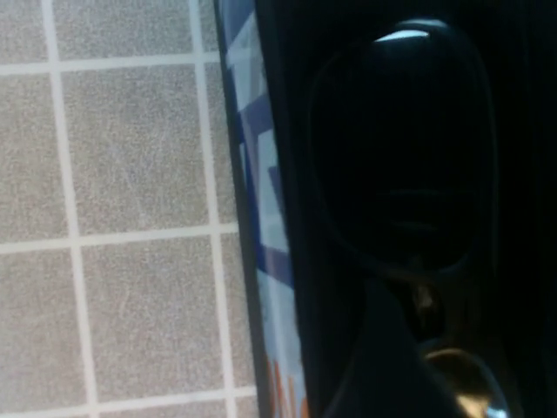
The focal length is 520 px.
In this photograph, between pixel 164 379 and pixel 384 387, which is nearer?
pixel 384 387

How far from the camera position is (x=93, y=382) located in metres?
0.147

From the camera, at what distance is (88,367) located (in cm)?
14.7

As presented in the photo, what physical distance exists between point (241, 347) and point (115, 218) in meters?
0.051

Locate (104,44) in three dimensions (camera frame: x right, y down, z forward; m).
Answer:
(-0.045, -0.046, 0.142)

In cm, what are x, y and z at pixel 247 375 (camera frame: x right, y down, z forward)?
(-0.7, 4.6, 15.0)

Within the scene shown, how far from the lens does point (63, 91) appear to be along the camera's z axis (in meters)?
0.142

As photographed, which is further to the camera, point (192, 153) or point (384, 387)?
point (192, 153)

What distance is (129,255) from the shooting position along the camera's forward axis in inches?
5.74

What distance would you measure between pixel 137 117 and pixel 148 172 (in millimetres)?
15

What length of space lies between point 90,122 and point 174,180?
0.089ft

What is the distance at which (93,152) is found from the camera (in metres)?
0.144

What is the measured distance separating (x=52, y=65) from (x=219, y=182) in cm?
5.4

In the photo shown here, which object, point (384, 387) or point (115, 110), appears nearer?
point (384, 387)

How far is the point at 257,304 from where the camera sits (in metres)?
0.148

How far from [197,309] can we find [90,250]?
0.034m

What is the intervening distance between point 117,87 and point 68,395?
0.283ft

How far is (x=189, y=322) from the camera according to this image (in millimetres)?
148

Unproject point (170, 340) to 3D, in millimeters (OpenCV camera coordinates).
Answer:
(-28, 35, 148)

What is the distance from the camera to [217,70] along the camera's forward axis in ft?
0.473

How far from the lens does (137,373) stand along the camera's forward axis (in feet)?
0.485
